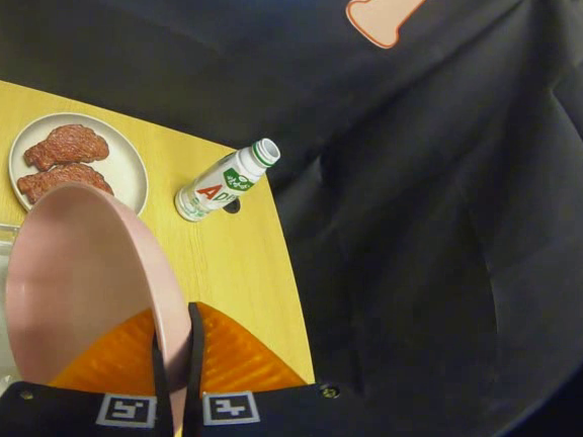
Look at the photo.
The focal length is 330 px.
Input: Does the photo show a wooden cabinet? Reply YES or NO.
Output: NO
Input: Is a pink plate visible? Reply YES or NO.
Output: YES
